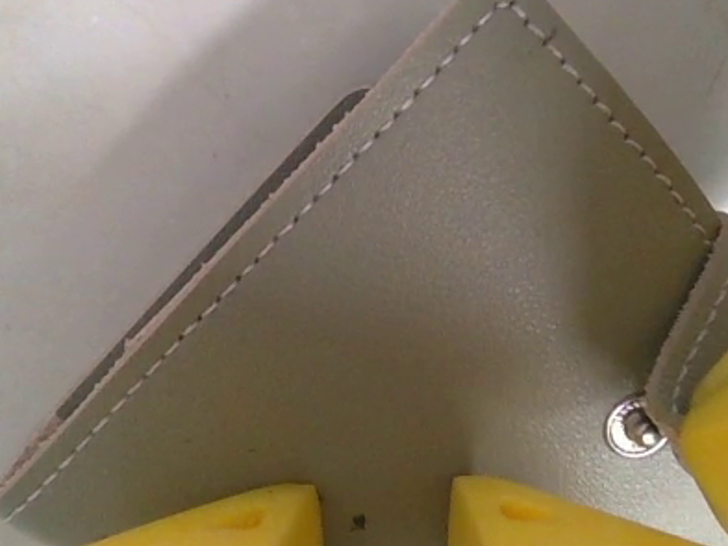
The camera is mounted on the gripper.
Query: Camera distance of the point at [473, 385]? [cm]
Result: Depth: 8.9cm.
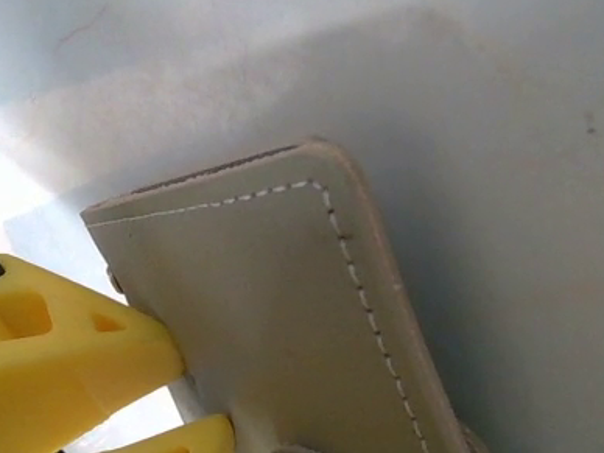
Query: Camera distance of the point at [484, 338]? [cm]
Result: Depth: 8.0cm.
